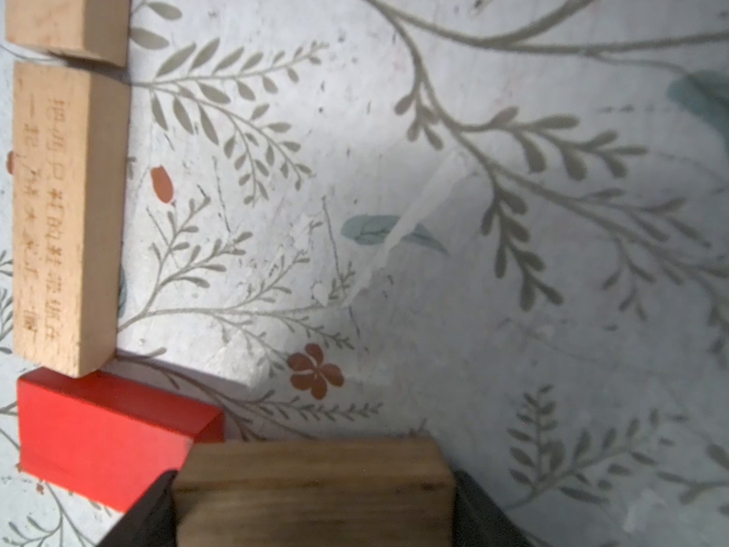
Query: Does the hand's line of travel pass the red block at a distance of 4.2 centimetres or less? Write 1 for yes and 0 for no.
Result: 0
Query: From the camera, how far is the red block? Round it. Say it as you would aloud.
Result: eleven centimetres
